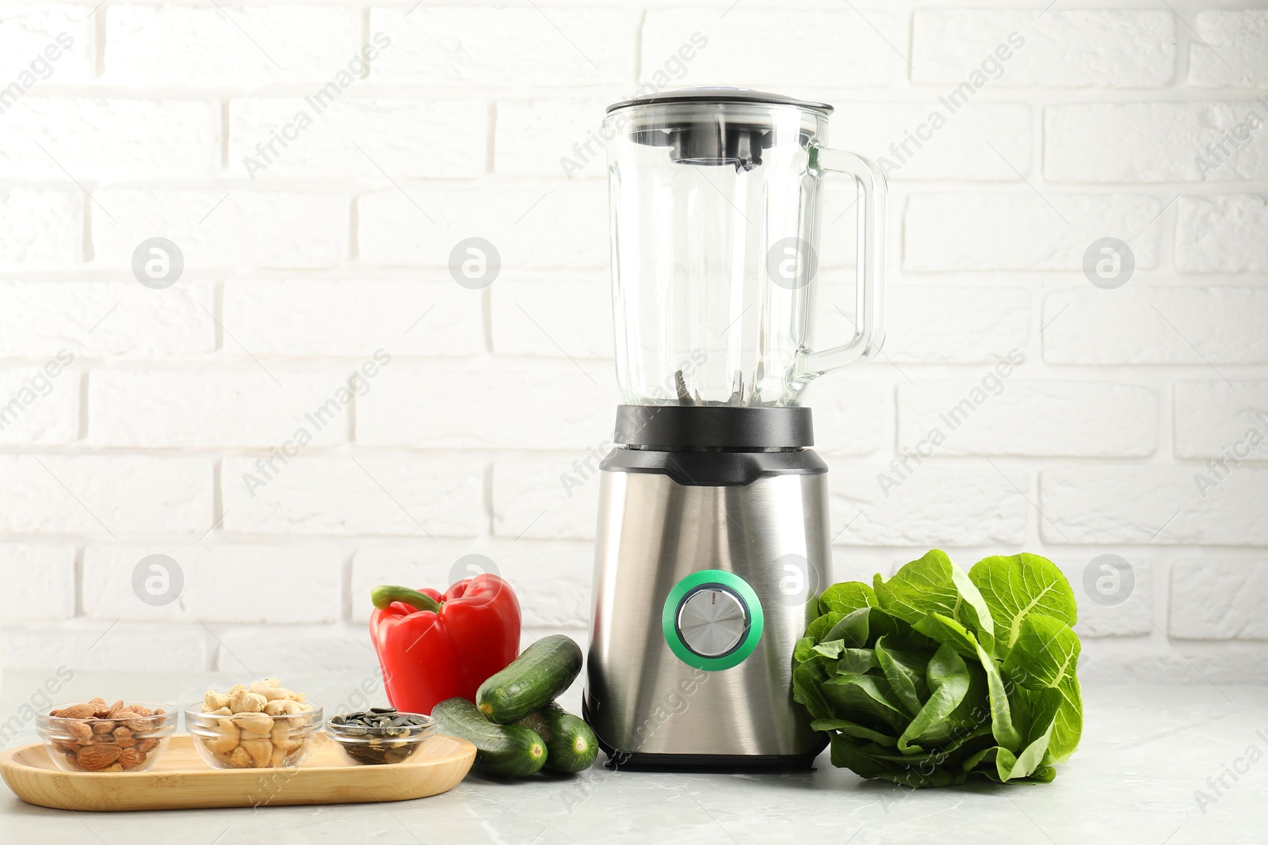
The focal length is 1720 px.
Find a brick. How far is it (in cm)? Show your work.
Location: (1027, 417)
Opposite edges: (898, 414), (1157, 420)
Span in pixels = sqrt((1157 - 898)**2 + (420 - 414)**2) = 259 px
Actual span ~ 19.5 cm
Distance = focal length * actual span / span in pixels = 1720 * 19.5 / 259 = 129.5 cm
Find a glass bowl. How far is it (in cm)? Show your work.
Location: (107, 735)
Opposite edges: (40, 737), (175, 731)
Span in pixels = sqrt((175 - 40)**2 + (737 - 731)**2) = 135 px
Actual span ~ 7.2 cm
Distance = focal length * actual span / span in pixels = 1720 * 7.2 / 135 = 91.7 cm
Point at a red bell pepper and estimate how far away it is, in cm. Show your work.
Location: (443, 639)
Opposite edges: (380, 665), (519, 606)
Span in pixels = sqrt((519 - 380)**2 + (665 - 606)**2) = 151 px
Actual span ~ 9.9 cm
Distance = focal length * actual span / span in pixels = 1720 * 9.9 / 151 = 112.8 cm
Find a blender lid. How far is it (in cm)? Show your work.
Location: (716, 97)
Opposite edges: (608, 107), (830, 107)
Span in pixels = 830 - 608 = 222 px
Actual span ~ 13.0 cm
Distance = focal length * actual span / span in pixels = 1720 * 13.0 / 222 = 100.7 cm
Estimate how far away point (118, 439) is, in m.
1.311
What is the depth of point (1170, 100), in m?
1.290
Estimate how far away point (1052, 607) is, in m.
0.991
